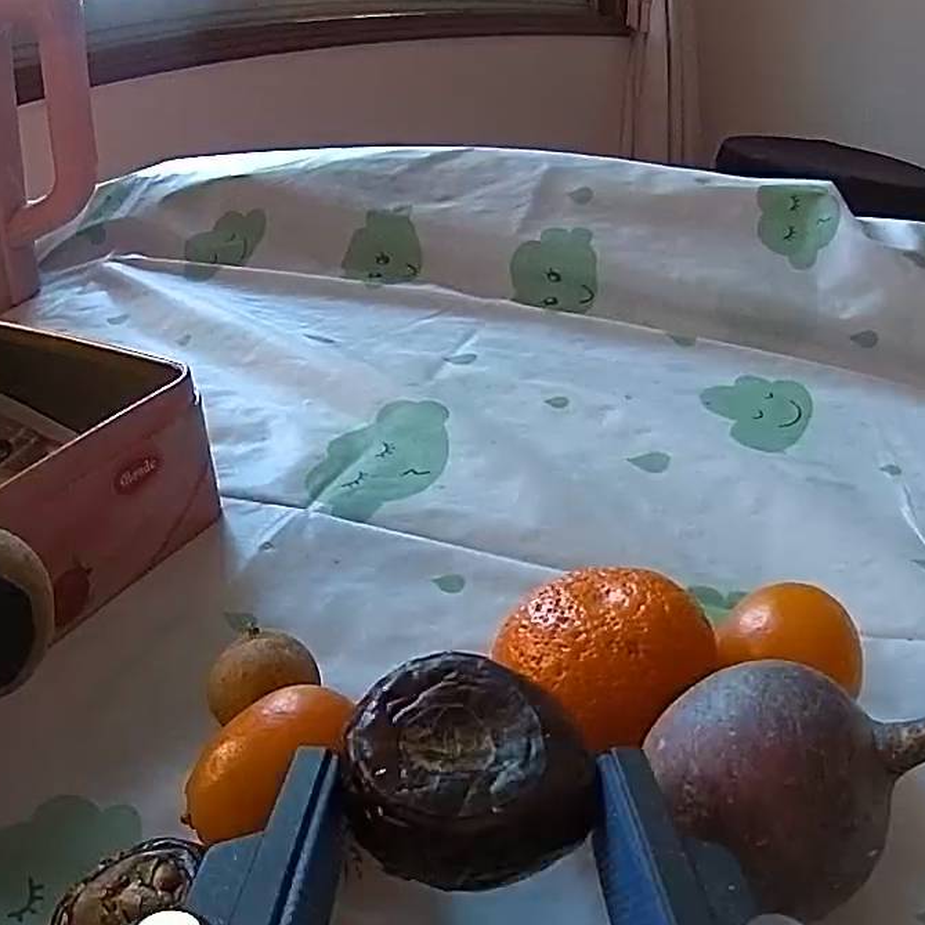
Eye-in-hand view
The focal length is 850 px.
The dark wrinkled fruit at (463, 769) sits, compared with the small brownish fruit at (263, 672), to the right in the photo.
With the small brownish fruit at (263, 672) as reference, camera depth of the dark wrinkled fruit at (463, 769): closer.
